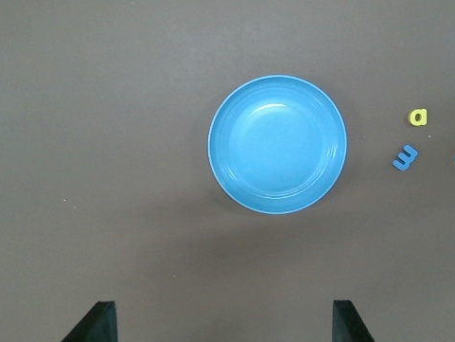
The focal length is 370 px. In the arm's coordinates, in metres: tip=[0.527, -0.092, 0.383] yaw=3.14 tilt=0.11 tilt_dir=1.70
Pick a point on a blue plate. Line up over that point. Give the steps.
Blue plate: at (276, 143)
Going straight down, the gripper lands at: (237, 161)
Error right in the image ≈ 0.057 m
Error up in the image ≈ 0.025 m
Image right, in the arm's axes = (cos(yaw), sin(yaw)) = (cos(3.14), sin(3.14)) = (-1.000, 0.002)
Image up, in the arm's axes = (-sin(yaw), cos(yaw)) = (-0.002, -1.000)
Move = error right * image right + error up * image up = 0.057 * (-1.000, 0.002) + 0.025 * (-0.002, -1.000) = (-0.057, -0.025) m
New position = tip + move = (0.527, -0.092) + (-0.057, -0.025) = (0.470, -0.117) m
Distance to move = sqrt((-0.057)^2 + (-0.025)^2) = 0.062 m
Lined up before moving (within 0.02 m)? 0.062 >= 0.02, so no
